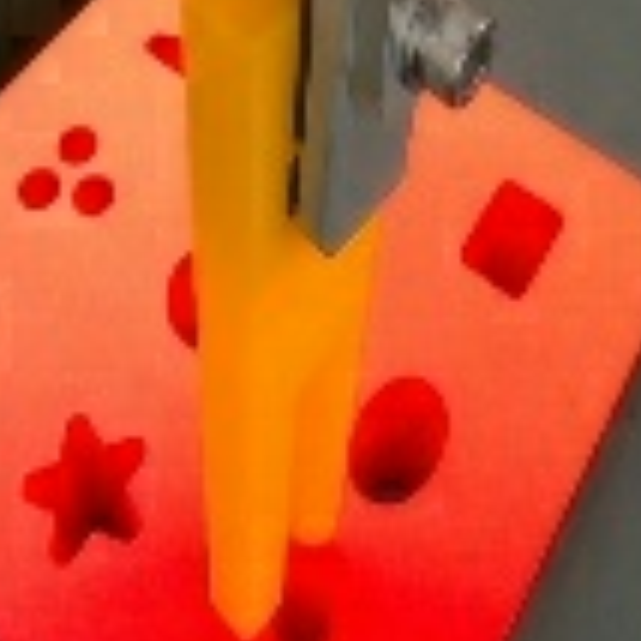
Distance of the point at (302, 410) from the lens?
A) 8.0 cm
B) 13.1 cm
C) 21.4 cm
C
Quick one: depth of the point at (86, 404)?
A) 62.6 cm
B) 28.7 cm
B
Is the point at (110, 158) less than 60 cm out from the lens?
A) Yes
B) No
A
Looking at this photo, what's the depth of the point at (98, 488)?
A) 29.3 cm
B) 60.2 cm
A
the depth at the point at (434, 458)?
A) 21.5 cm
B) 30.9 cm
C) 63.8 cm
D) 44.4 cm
B
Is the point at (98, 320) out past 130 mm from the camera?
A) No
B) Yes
B
